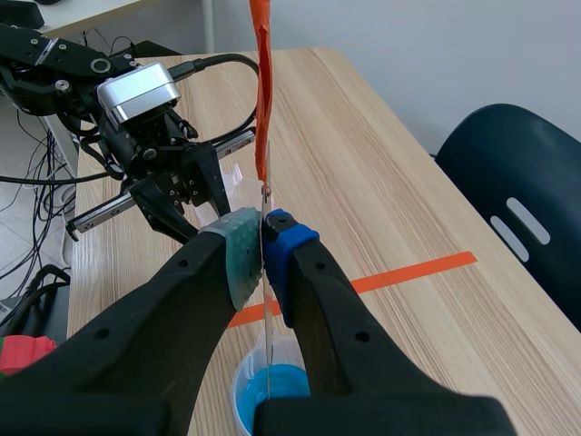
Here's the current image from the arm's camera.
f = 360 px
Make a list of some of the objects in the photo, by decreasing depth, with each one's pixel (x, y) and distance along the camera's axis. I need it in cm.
1. dark blue chair: [517, 169], 65.4 cm
2. orange tape strip: [250, 314], 42.5 cm
3. clear plastic cup: [288, 374], 36.4 cm

